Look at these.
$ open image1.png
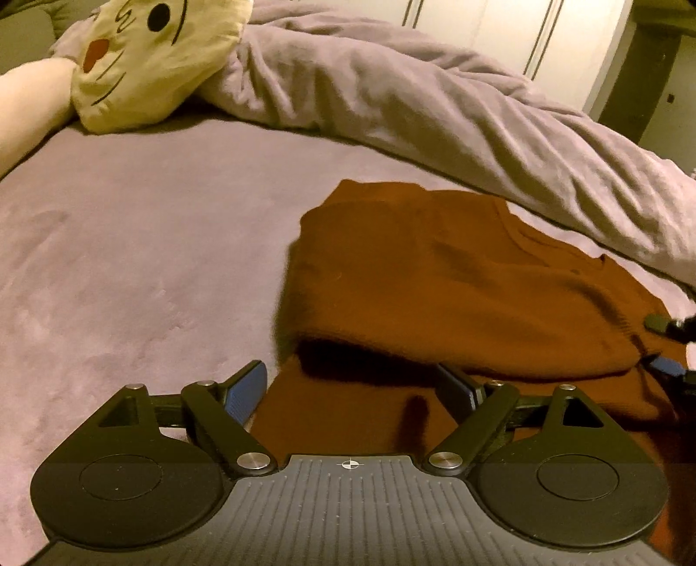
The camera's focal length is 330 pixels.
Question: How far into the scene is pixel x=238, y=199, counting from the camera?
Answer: 10.1 inches

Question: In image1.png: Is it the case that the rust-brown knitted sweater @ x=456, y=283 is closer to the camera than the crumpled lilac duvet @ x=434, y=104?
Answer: yes

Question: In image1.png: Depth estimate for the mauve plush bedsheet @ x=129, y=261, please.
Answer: 7.3 inches

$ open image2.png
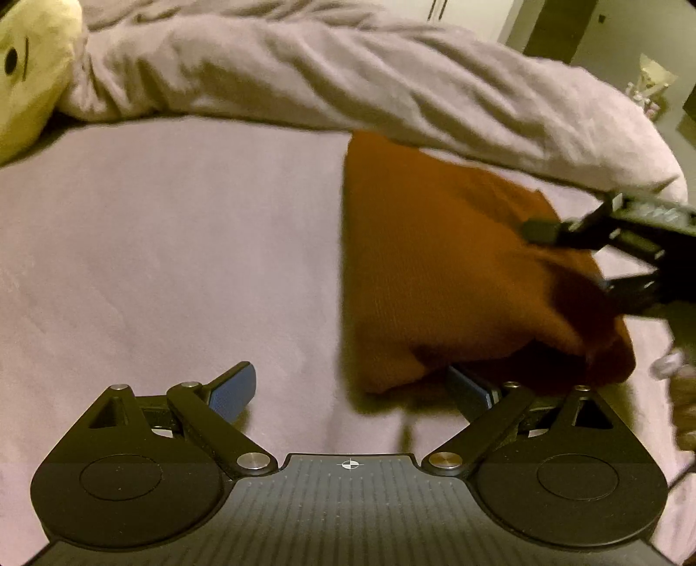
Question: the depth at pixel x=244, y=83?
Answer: 12.3 inches

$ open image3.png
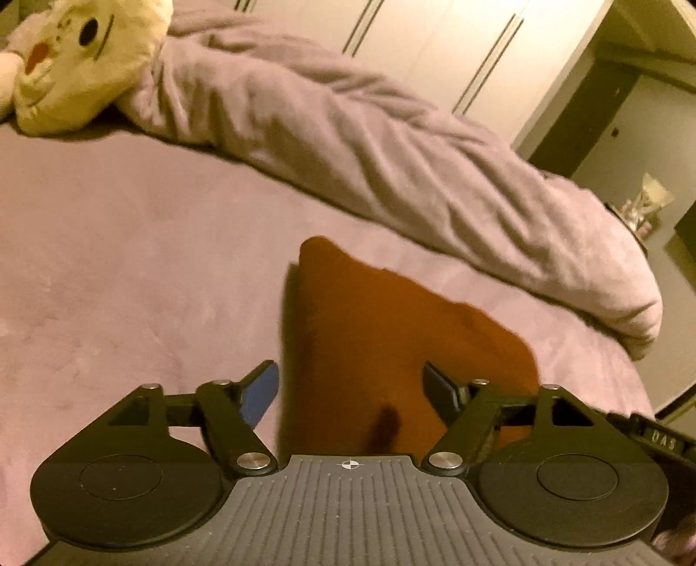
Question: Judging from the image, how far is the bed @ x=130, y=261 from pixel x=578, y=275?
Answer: 24.6 inches

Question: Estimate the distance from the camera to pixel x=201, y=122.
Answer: 14.1 inches

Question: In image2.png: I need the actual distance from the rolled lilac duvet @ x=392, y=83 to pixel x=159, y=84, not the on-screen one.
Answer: 11.4 inches

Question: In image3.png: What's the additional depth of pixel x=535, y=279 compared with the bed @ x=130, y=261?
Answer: 9.2 inches

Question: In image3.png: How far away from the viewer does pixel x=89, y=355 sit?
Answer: 6.5 inches

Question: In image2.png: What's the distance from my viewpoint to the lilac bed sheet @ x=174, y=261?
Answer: 8.4 inches

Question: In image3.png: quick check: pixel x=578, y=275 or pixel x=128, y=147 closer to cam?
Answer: pixel x=128, y=147

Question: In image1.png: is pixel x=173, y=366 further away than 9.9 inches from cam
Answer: no

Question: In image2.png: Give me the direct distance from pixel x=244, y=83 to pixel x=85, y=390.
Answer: 13.6 inches

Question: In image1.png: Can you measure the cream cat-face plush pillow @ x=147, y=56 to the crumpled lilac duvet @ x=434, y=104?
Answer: 13.7 inches

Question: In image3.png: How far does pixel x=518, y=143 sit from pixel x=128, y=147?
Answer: 87.4 inches

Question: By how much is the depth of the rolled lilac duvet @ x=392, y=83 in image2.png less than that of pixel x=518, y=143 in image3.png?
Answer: 58.9 inches

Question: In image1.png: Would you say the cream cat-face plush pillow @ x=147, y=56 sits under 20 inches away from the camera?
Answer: yes

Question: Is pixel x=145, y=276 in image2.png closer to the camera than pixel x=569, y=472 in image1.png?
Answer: no

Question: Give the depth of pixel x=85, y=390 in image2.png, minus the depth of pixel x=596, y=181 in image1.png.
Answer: -7.7 inches

